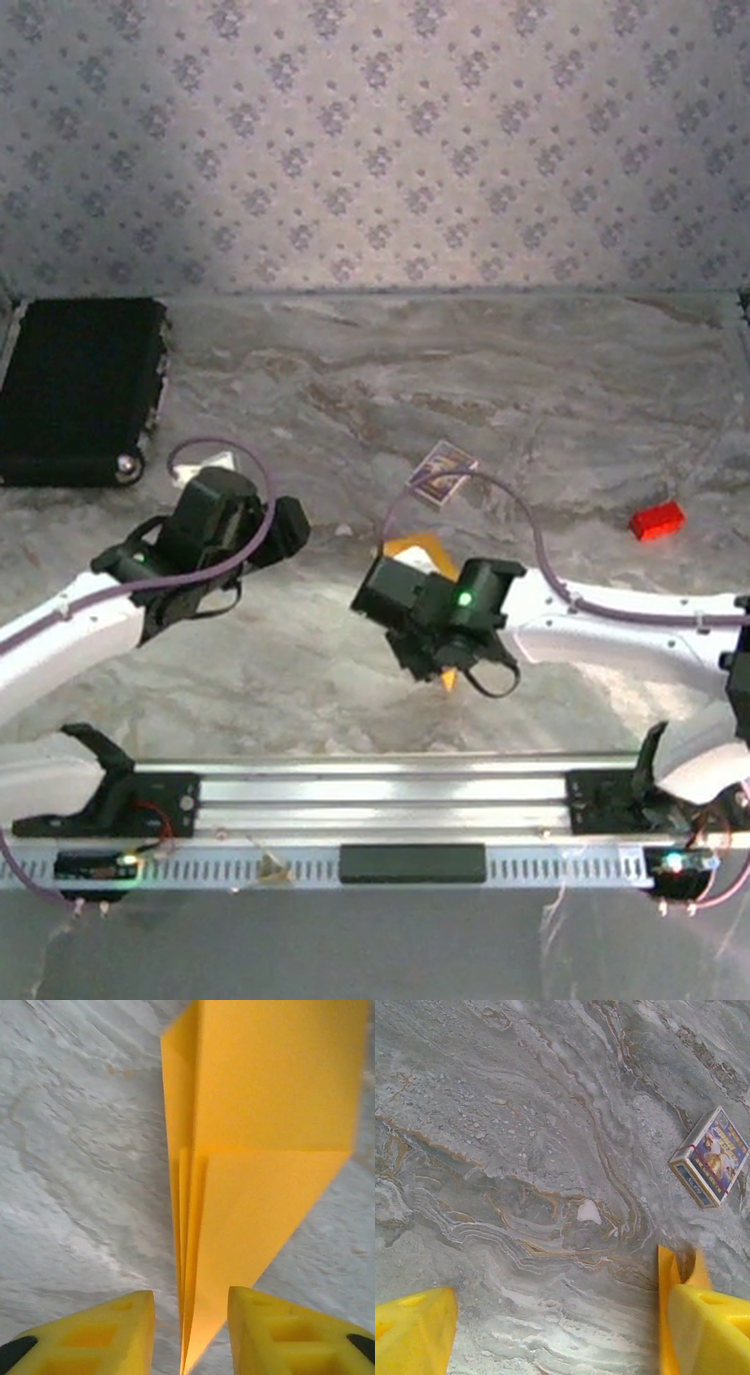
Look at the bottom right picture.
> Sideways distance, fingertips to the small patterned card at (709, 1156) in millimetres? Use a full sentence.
With respect to the gripper tips, the lateral displacement of the small patterned card at (709, 1156) is 138 millimetres right.
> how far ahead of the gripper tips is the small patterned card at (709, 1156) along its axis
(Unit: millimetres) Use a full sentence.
To be level with the small patterned card at (709, 1156), the gripper must still advance 200 millimetres.
